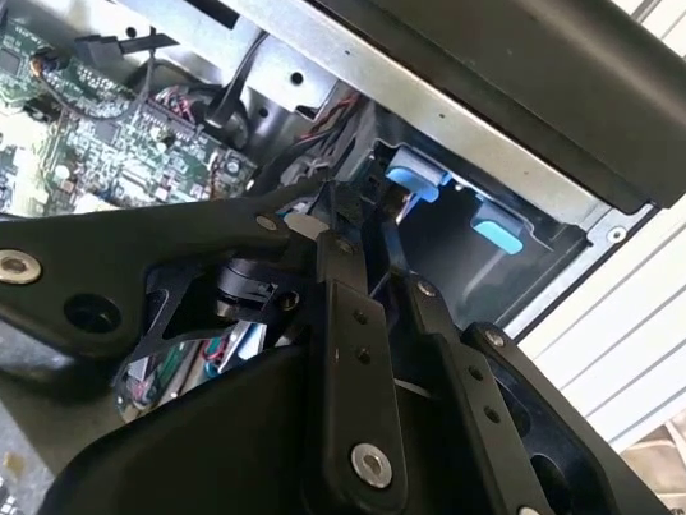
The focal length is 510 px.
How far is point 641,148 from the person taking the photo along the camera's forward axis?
127mm

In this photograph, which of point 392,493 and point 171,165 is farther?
point 171,165

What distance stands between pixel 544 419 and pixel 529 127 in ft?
0.231

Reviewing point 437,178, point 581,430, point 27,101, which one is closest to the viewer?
point 581,430

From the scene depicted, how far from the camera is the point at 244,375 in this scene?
78mm

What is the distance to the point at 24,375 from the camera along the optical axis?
0.064 metres

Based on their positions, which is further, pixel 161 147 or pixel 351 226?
pixel 161 147

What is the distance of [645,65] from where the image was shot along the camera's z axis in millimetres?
121

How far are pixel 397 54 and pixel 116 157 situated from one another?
22.8 cm

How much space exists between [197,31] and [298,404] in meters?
0.156

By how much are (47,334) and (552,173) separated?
0.394 ft

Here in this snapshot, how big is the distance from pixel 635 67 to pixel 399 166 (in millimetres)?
63

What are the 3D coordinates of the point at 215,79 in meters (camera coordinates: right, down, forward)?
(-0.071, -0.099, 0.276)

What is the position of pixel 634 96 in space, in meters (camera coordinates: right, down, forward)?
(0.071, -0.039, 0.122)

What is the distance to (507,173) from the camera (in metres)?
0.133

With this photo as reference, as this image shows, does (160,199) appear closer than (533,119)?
No

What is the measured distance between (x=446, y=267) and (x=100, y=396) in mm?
174

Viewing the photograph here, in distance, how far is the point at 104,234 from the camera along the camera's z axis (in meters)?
0.081

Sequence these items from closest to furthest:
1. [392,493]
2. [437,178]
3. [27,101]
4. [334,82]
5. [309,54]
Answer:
1. [392,493]
2. [309,54]
3. [437,178]
4. [334,82]
5. [27,101]

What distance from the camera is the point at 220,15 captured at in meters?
0.180

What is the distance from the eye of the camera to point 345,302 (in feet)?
0.306

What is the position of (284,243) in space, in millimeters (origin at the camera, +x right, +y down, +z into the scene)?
(-13, -3, 112)

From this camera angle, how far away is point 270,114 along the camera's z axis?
28.8 centimetres
